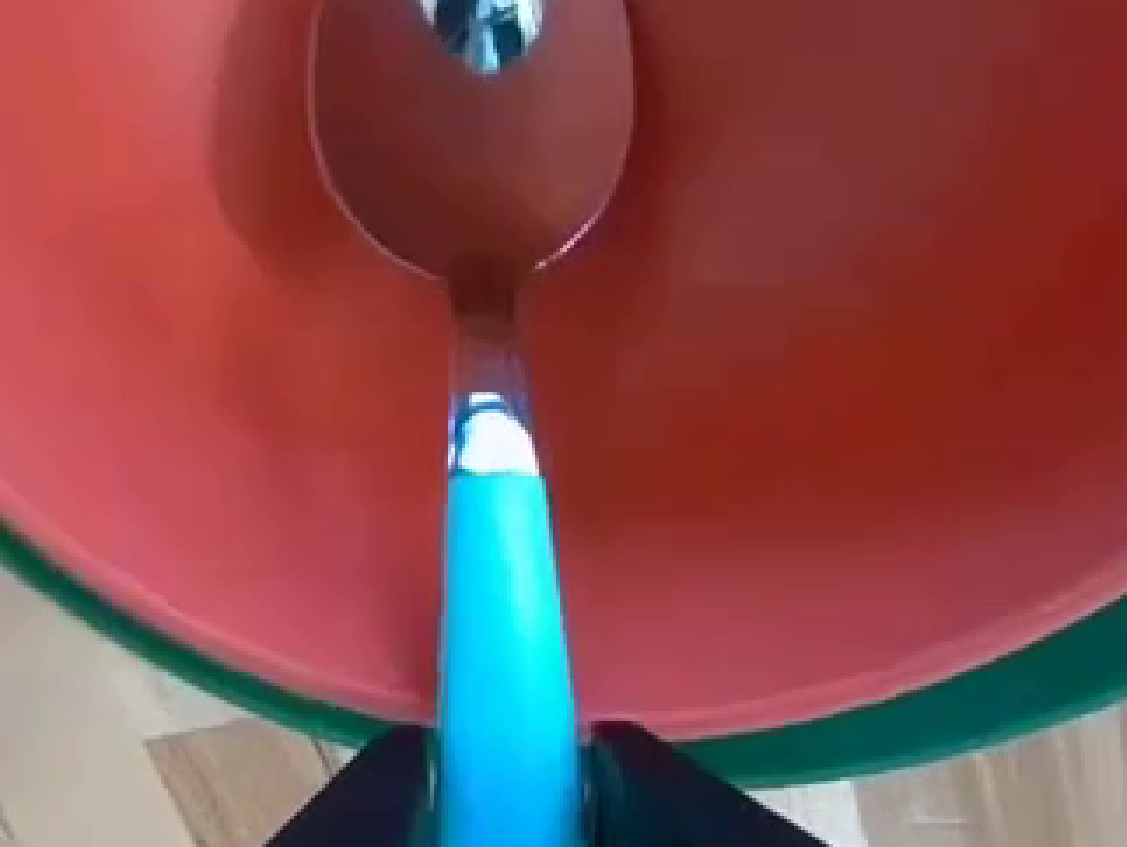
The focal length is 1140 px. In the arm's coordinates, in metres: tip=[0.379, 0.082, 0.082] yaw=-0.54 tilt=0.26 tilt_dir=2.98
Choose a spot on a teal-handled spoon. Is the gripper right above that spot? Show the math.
Teal-handled spoon: at (481, 155)
Where the gripper would land: (517, 772)
Offset right in the picture ~ -0.022 m
Offset up in the picture ~ 0.047 m
Picture right, in the arm's axes = (cos(yaw), sin(yaw)) = (cos(-0.54), sin(-0.54)) = (0.858, -0.514)
Picture up, in the arm's axes = (-sin(yaw), cos(yaw)) = (0.514, 0.858)
Move = offset right * picture right + offset up * picture up = -0.022 * (0.858, -0.514) + 0.047 * (0.514, 0.858) = (0.005, 0.052) m
New position = tip + move = (0.379, 0.082) + (0.005, 0.052) = (0.384, 0.134) m
Distance to move = sqrt(0.005**2 + 0.052**2) = 0.052 m
Lined up (within 0.02 m)? 0.052 >= 0.02, so no
